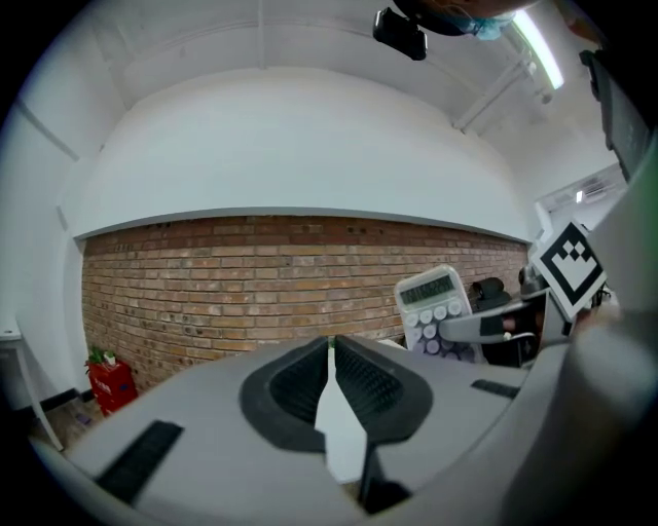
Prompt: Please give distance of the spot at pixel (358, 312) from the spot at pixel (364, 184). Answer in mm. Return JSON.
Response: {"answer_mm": 661}

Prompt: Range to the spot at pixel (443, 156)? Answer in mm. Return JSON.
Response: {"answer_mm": 951}

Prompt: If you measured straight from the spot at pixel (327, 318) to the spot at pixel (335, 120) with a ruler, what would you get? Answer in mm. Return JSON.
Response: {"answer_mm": 1174}

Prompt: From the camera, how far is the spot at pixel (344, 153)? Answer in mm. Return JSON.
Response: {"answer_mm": 740}

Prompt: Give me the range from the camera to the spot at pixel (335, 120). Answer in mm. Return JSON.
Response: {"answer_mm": 775}

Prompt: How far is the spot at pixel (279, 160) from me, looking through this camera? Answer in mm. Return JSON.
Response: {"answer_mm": 661}

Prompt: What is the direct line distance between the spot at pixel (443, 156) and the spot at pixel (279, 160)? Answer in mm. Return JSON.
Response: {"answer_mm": 1260}

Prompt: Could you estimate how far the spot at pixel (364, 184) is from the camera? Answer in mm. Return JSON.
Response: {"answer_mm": 732}

